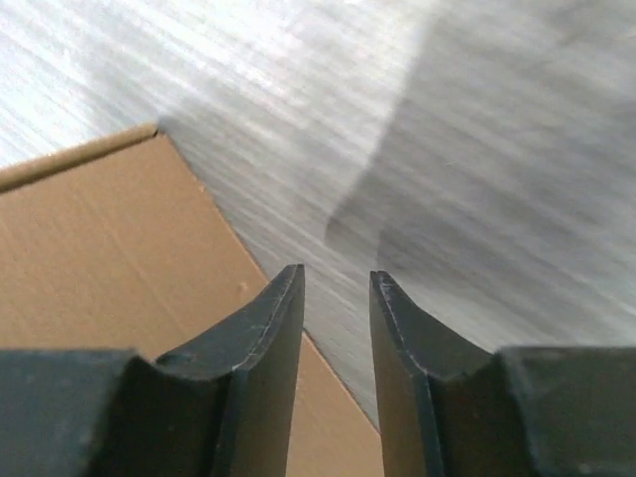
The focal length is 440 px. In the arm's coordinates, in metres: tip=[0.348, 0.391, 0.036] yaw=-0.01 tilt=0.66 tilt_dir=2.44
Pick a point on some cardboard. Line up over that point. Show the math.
Cardboard: pixel (109, 249)
Spot straight below the gripper: (355, 257)
Gap right in the image ≈ -0.067 m
Gap up in the image ≈ 0.008 m
Image right, in the arm's axes = (cos(yaw), sin(yaw)) = (cos(-0.01), sin(-0.01)) = (1.000, -0.010)
Image up, in the arm's axes = (-sin(yaw), cos(yaw)) = (0.010, 1.000)
Move = gap right · image right + gap up · image up = -0.067 · (1.000, -0.010) + 0.008 · (0.010, 1.000) = (-0.067, 0.009) m
Goal = tip + move = (0.348, 0.391) + (-0.067, 0.009) = (0.281, 0.400) m
Length of the move = √((-0.067)² + 0.009²) = 0.068 m
Already lined up (within 0.02 m)? 0.068 ≥ 0.02, so no
